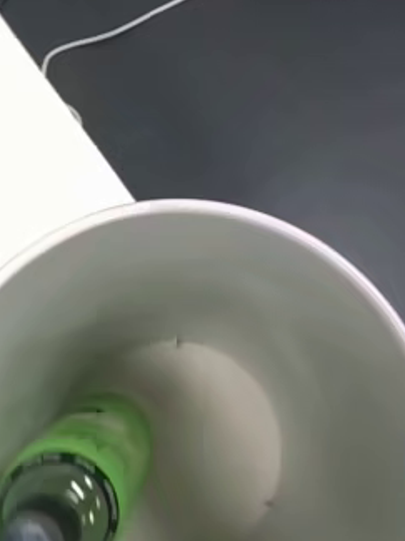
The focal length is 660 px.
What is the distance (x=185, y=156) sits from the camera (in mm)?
1314

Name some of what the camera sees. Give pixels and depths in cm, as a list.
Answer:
- plastic bottle [72,490]: 28.4 cm

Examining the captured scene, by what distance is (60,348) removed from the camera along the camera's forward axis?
38.0cm

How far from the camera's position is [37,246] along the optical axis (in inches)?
10.61

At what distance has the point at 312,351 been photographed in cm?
35.8

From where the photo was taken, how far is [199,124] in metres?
1.336

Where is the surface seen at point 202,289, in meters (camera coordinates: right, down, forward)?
(0.000, 0.011, 0.378)

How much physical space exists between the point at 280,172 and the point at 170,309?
937mm

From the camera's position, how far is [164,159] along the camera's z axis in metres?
1.311

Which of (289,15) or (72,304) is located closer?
(72,304)

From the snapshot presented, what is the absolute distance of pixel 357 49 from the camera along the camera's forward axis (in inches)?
55.29

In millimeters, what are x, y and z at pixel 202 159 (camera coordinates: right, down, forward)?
(-1, -223, 1314)

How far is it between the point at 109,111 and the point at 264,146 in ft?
1.067

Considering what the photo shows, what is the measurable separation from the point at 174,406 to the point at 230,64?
1.052 m

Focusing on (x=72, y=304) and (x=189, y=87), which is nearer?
(x=72, y=304)

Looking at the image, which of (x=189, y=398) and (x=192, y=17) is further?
(x=192, y=17)

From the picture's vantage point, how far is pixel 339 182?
1312mm

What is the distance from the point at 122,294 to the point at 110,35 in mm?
1152
